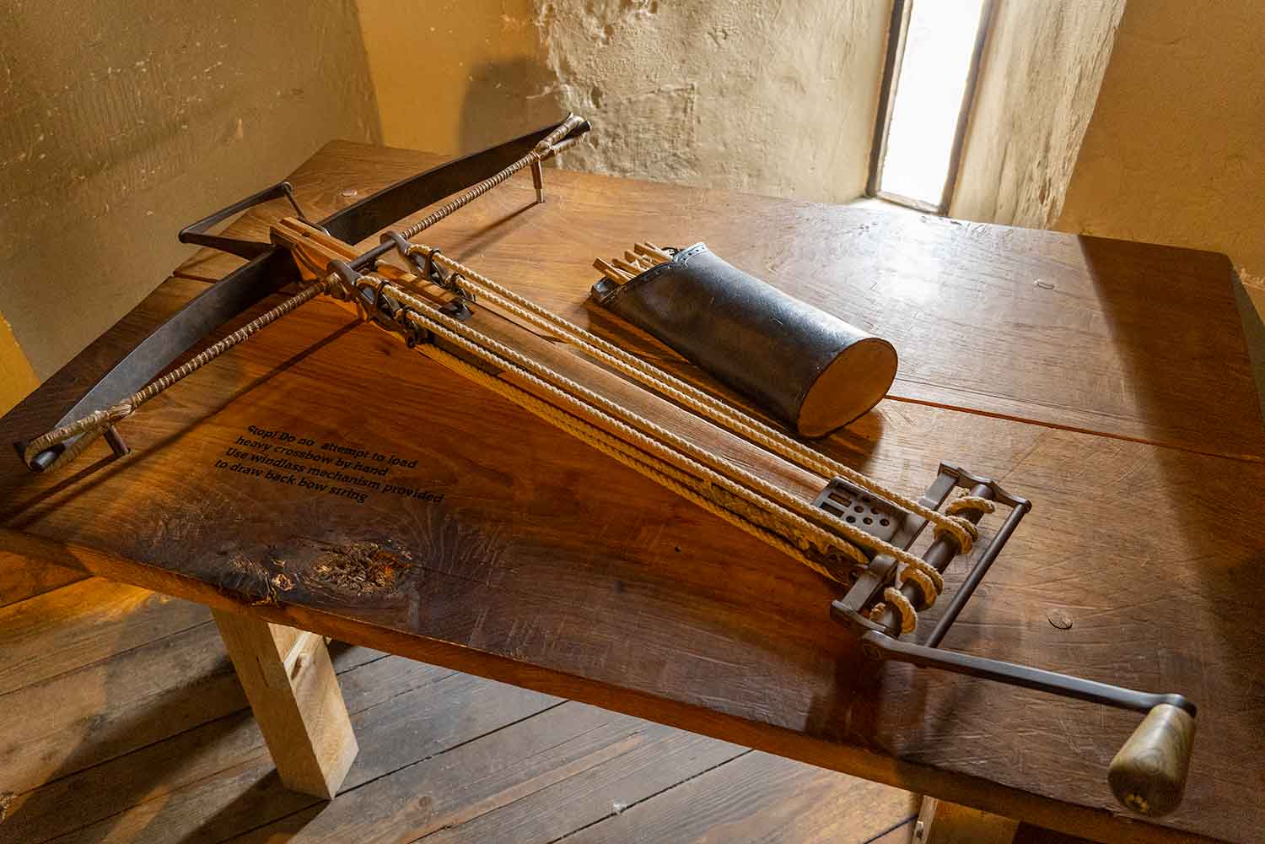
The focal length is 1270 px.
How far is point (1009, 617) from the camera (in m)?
1.15
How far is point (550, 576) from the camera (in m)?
1.21
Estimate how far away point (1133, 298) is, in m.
1.53
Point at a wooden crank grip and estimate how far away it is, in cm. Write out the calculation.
Pixel: (1154, 762)
Endpoints: (1133, 810), (1176, 706)
Size in pixels = sqrt((1176 - 1133)**2 + (810 - 706)**2) = 113 px
Real size ~ 8.1 cm
Depth = focal length * real size / size in pixels = 1270 * 8.1 / 113 = 91.0 cm
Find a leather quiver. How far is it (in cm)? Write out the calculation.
Pixel: (756, 339)
Endpoints: (602, 278), (880, 397)
Size in pixels = sqrt((880 - 602)**2 + (397 - 278)**2) = 302 px
Real size ~ 32.3 cm
Depth = focal length * real size / size in pixels = 1270 * 32.3 / 302 = 135.8 cm
